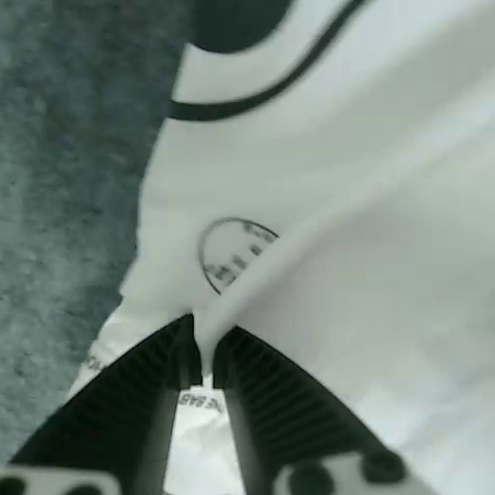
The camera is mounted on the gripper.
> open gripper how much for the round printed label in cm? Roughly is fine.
~2 cm
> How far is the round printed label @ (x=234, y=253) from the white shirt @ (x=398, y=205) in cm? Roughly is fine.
~5 cm
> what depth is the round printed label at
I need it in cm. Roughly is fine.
~15 cm
